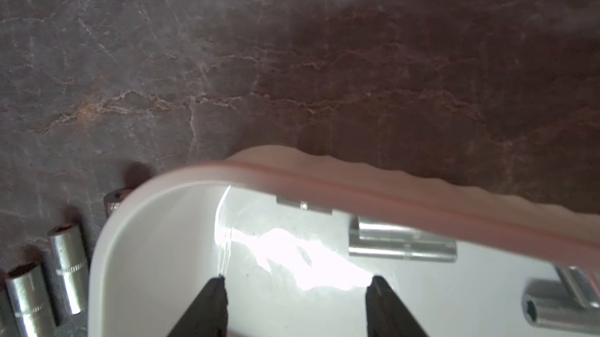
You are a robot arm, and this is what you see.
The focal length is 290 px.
Up or down from the gripper's aim in the wrist cam: how far to the longer socket at (594, 321) in cm?
3.2 centimetres down
In which lateral direction, left or right, does the longer socket at (594, 321) sit relative to the gripper?
Right
Along the approach direction, how far must the gripper still advance to reach the longer socket at (594, 321) in cm?
1.3 centimetres
